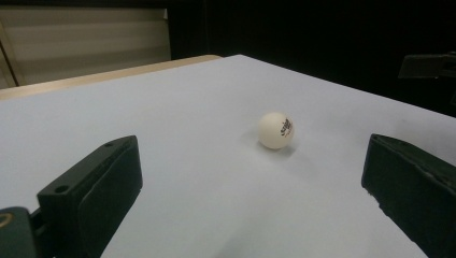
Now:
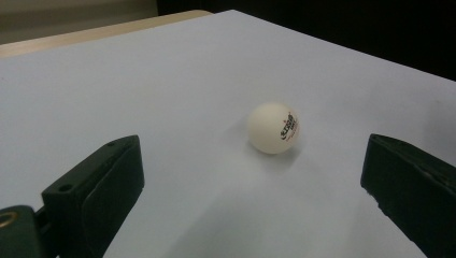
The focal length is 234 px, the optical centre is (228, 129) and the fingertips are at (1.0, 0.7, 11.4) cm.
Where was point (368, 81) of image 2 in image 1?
[350, 105]
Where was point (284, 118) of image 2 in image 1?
[282, 121]
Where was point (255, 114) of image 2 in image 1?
[260, 120]
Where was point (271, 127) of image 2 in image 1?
[273, 127]
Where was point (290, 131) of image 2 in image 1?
[287, 130]
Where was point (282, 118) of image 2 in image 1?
[281, 121]
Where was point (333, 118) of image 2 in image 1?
[322, 129]
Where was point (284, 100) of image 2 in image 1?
[283, 112]
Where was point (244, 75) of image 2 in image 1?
[251, 101]
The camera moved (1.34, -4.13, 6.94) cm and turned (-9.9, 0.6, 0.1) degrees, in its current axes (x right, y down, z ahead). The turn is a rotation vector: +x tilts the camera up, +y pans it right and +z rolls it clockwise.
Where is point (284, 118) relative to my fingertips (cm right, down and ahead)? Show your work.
In image 1: (282, 121)
Lens distortion: small
With the camera's turn undone = (282, 121) rotated by (9.9, -0.6, -0.1) degrees = (280, 80)
Disparity in y = 80 - 118 = -38 px
Pixels from centre = 80 - 129 = -49 px
Depth = (focal length · move down - pixels from centre · move ahead) / disparity = (234 · (-4.13) - (-49) · 6.94) / (-38) = (-966.42 - (-340.06)) / (-38) = -626.36 / (-38) = 16.5 cm
Right of the camera = (x - centre x) · depth / focal length = (284 - 228) · 16.5 / 234 = 3.9 cm
Down from the camera = (y - centre y) · depth / focal length = (118 - 129) · 16.5 / 234 = -0.8 cm
From the fingertips = (right, down, depth) - fingertips = (3.9, -0.8, 16.5) - (1.0, 0.7, 11.4) = (2.9, -1.5, 5.1) cm
Between the fingers? no
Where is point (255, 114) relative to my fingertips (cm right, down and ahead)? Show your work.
In image 1: (260, 120)
Lens distortion: small
With the camera's turn undone = (260, 120) rotated by (9.9, -0.6, -0.1) degrees = (258, 79)
Disparity in y = 79 - 114 = -35 px
Pixels from centre = 79 - 129 = -50 px
Depth = (focal length · move down - pixels from centre · move ahead) / disparity = (234 · (-4.13) - (-50) · 6.94) / (-35) = (-966.42 - (-347)) / (-35) = -619.42 / (-35) = 17.7 cm
Right of the camera = (x - centre x) · depth / focal length = (255 - 228) · 17.7 / 234 = 2.0 cm
Down from the camera = (y - centre y) · depth / focal length = (114 - 129) · 17.7 / 234 = -1.1 cm
From the fingertips = (right, down, depth) - fingertips = (2.0, -1.1, 17.7) - (1.0, 0.7, 11.4) = (1.0, -1.8, 6.3) cm
Between the fingers? no
